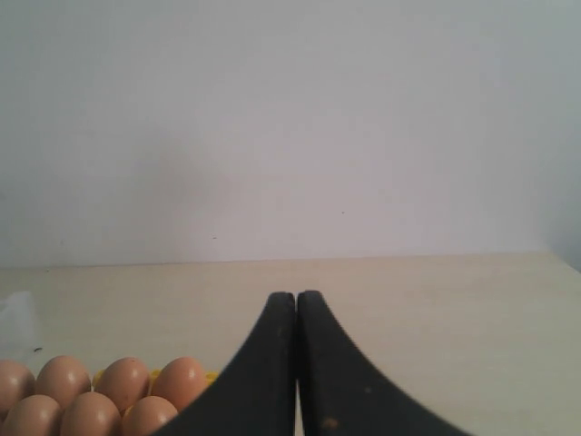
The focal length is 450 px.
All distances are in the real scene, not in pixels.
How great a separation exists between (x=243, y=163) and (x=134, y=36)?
0.22 metres

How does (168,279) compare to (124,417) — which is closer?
(124,417)

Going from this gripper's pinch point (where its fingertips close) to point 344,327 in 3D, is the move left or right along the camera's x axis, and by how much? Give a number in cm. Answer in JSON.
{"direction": "right", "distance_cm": 6.6}

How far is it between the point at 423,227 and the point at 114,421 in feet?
1.69

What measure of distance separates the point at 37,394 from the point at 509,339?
18.89 inches

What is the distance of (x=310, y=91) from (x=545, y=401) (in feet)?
1.48

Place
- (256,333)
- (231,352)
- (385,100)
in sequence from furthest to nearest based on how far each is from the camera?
(385,100) > (231,352) > (256,333)

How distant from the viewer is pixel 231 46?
1.992 ft

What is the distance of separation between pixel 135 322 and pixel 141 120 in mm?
280

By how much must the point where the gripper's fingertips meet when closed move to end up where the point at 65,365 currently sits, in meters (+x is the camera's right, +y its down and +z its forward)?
(-0.190, 0.106, 0.262)

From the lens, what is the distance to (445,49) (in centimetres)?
60.7

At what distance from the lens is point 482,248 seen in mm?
716

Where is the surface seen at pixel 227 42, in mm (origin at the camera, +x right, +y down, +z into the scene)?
(-83, -213, 605)

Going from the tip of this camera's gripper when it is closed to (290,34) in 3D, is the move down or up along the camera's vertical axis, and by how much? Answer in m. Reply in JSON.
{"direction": "up", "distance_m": 0.255}

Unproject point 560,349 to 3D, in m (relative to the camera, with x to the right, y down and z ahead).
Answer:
(0.298, 0.163, 0.496)

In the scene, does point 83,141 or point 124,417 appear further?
point 83,141

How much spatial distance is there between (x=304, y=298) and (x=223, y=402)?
44mm

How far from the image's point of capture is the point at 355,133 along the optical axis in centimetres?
64.9

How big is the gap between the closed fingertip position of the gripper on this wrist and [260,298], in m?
0.51

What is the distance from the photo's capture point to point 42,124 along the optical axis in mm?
646

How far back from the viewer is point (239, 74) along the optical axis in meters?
0.62

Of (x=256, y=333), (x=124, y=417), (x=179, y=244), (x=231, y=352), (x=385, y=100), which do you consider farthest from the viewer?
(x=179, y=244)

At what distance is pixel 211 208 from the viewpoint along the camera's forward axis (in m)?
0.69

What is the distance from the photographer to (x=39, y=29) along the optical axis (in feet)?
1.97

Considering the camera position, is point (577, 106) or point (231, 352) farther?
point (577, 106)

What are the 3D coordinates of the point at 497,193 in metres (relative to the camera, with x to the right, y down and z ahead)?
(0.315, -0.012, 0.681)

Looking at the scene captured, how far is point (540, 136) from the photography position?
0.65 metres
